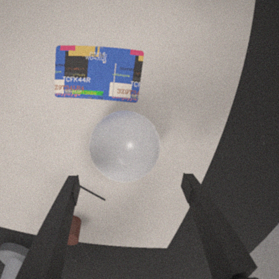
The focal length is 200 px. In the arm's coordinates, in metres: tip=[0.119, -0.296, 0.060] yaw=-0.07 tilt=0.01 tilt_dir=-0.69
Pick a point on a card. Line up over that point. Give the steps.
Card: pixel (98, 73)
Spot straight below the gripper: (131, 176)
Gap right in the picture: about -0.028 m
Gap up in the picture: about 0.078 m
Picture right, in the arm's axes = (cos(yaw), sin(yaw)) = (cos(-0.07), sin(-0.07)) = (0.998, -0.070)
Picture up, in the arm's axes = (-sin(yaw), cos(yaw)) = (0.070, 0.998)
Move = gap right * picture right + gap up * picture up = -0.028 * (0.998, -0.070) + 0.078 * (0.070, 0.998) = (-0.022, 0.080) m
Goal = tip + move = (0.119, -0.296) + (-0.022, 0.080) = (0.097, -0.216) m
Length of the move = sqrt((-0.022)^2 + 0.080^2) = 0.083 m
Lined up to begin with (within 0.02 m)? 0.083 >= 0.02, so no
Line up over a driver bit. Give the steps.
Driver bit: pixel (92, 193)
Spot straight below the gripper: (131, 176)
Gap right in the picture: about -0.044 m
Gap up in the picture: about -0.070 m
Picture right, in the arm's axes = (cos(yaw), sin(yaw)) = (cos(-0.07), sin(-0.07)) = (0.998, -0.070)
Picture up, in the arm's axes = (-sin(yaw), cos(yaw)) = (0.070, 0.998)
Move = gap right * picture right + gap up * picture up = -0.044 * (0.998, -0.070) + (-0.070) * (0.070, 0.998) = (-0.049, -0.067) m
Goal = tip + move = (0.119, -0.296) + (-0.049, -0.067) = (0.070, -0.363) m
Length of the move = sqrt((-0.049)^2 + (-0.067)^2) = 0.083 m
Lined up to begin with (within 0.02 m)? 0.083 >= 0.02, so no
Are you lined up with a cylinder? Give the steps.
Cylinder: pixel (74, 231)
Spot straight below the gripper: (131, 176)
Gap right in the picture: about -0.071 m
Gap up in the picture: about -0.118 m
Picture right, in the arm's axes = (cos(yaw), sin(yaw)) = (cos(-0.07), sin(-0.07)) = (0.998, -0.070)
Picture up, in the arm's axes = (-sin(yaw), cos(yaw)) = (0.070, 0.998)
Move = gap right * picture right + gap up * picture up = -0.071 * (0.998, -0.070) + (-0.118) * (0.070, 0.998) = (-0.079, -0.113) m
Goal = tip + move = (0.119, -0.296) + (-0.079, -0.113) = (0.040, -0.409) m
Length of the move = sqrt((-0.079)^2 + (-0.113)^2) = 0.138 m
Lined up (within 0.02 m)? 0.138 >= 0.02, so no
